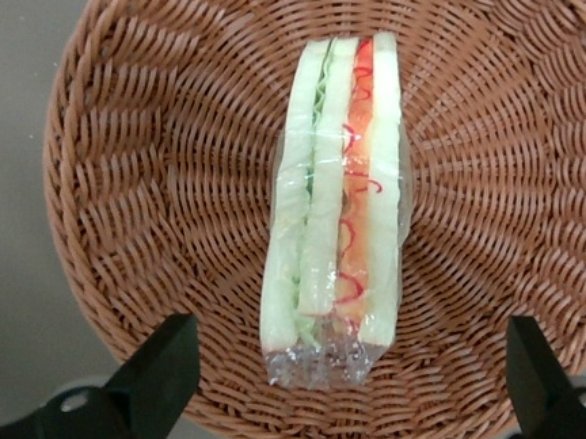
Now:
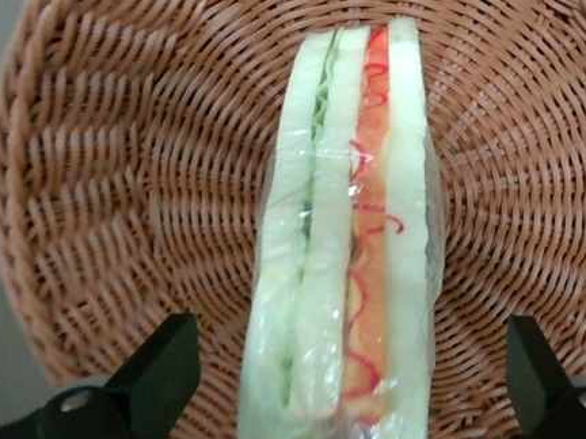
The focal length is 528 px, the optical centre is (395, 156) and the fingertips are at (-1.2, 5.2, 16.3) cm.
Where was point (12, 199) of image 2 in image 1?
[64, 164]
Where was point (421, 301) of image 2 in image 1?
[393, 239]
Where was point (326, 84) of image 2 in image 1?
[324, 81]
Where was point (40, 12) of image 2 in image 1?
[98, 15]
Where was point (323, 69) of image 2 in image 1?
[321, 70]
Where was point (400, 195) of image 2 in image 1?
[380, 166]
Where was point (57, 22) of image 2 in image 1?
[111, 23]
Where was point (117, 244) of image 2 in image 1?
[141, 207]
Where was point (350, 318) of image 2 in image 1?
[342, 250]
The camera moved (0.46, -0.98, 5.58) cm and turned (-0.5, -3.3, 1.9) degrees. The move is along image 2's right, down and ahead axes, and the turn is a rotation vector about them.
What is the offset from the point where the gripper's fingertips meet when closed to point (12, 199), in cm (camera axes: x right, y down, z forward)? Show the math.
Same point in image 1: (64, 164)
Lens distortion: small
Corrected for the turn = (64, 164) rotated by (0.5, 3.3, -1.9) degrees = (105, 169)
Shift in x = 105 - 12 = 93 px
Pixels from centre = 105 - 395 = -290 px
Depth = (focal length · move right - pixels from centre · move ahead) / shift = (528 · 0.46 - (-290) · 5.58) / 93 = (242.88 - (-1618.2)) / 93 = 1861.08 / 93 = 20.0 cm
Right of the camera ≈ -14.7 cm
Down from the camera ≈ 1.7 cm
From the fingertips = (right, down, depth) - fingertips = (-14.7, 1.7, 20.0) - (-1.2, 5.2, 16.3) = (-13.5, -3.5, 3.7) cm
Would the fingertips close on that exact spot? no
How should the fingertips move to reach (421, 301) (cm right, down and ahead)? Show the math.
Same point in image 1: (393, 239)
Lens distortion: small
Corrected for the turn = (393, 239) rotated by (0.5, 3.3, -1.9) degrees = (426, 234)
Shift in y = 234 - 301 = -67 px
Pixels from centre = 234 - 156 = 78 px
Depth = (focal length · move down - pixels from centre · move ahead) / shift = (528 · (-0.98) - 78 · 5.58) / (-67) = (-517.44 - 435.24) / (-67) = -952.68 / (-67) = 14.2 cm
Right of the camera = (x - centre x) · depth / focal length = (421 - 395) · 14.2 / 528 = 0.7 cm
Down from the camera = (y - centre y) · depth / focal length = (301 - 156) · 14.2 / 528 = 3.9 cm
From the fingertips = (right, down, depth) - fingertips = (0.7, 3.9, 14.2) - (-1.2, 5.2, 16.3) = (1.9, -1.3, -2.1) cm
Would the fingertips close on that exact spot? maybe
